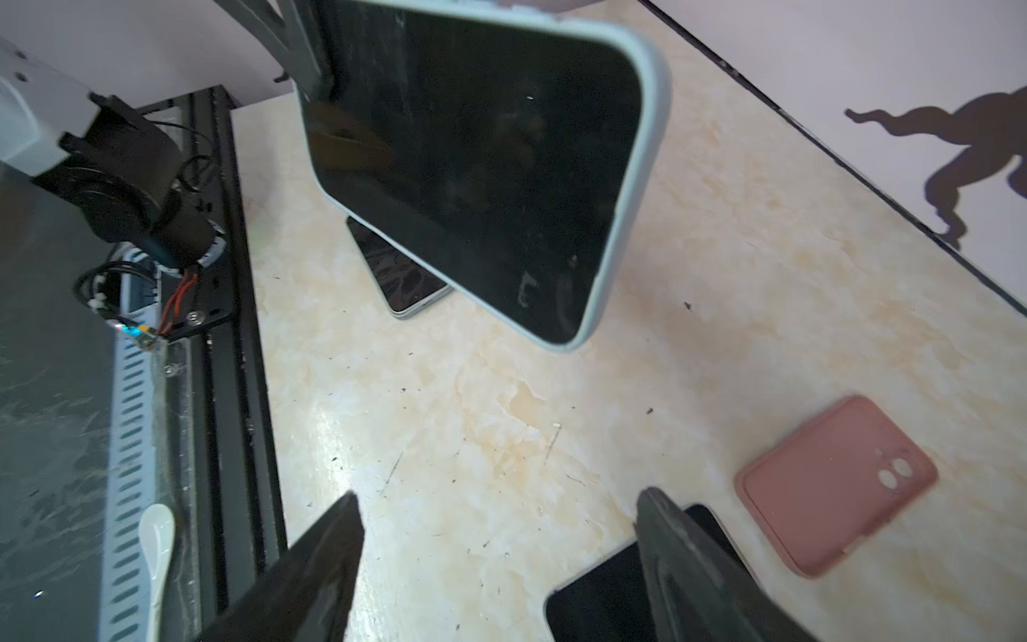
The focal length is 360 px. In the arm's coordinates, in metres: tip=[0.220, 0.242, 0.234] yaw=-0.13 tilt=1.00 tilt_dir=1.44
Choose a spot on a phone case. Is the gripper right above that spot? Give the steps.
Phone case: at (829, 487)
Going straight down, the gripper lands at: (500, 532)
Offset right in the image: about 0.266 m
Offset up in the image: about 0.031 m
Image right, in the arm's axes = (cos(yaw), sin(yaw)) = (cos(-0.13), sin(-0.13)) = (0.992, -0.130)
Image up, in the arm's axes = (-sin(yaw), cos(yaw)) = (0.130, 0.992)
Move = offset right * image right + offset up * image up = 0.266 * (0.992, -0.130) + 0.031 * (0.130, 0.992) = (0.268, -0.004) m
Goal = tip + move = (0.220, 0.242) + (0.268, -0.004) = (0.488, 0.238) m
Distance to move = sqrt(0.268^2 + (-0.004)^2) = 0.268 m
Lined up (within 0.02 m)? 0.268 >= 0.02, so no
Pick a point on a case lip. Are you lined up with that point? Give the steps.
Case lip: at (618, 36)
Going straight down, the gripper lands at: (500, 532)
Offset right in the image: about 0.019 m
Offset up in the image: about 0.067 m
Image right, in the arm's axes = (cos(yaw), sin(yaw)) = (cos(-0.13), sin(-0.13)) = (0.992, -0.130)
Image up, in the arm's axes = (-sin(yaw), cos(yaw)) = (0.130, 0.992)
Move = offset right * image right + offset up * image up = 0.019 * (0.992, -0.130) + 0.067 * (0.130, 0.992) = (0.028, 0.064) m
Goal = tip + move = (0.220, 0.242) + (0.028, 0.064) = (0.248, 0.306) m
Distance to move = sqrt(0.028^2 + 0.064^2) = 0.070 m
Lined up (within 0.02 m)? 0.070 >= 0.02, so no
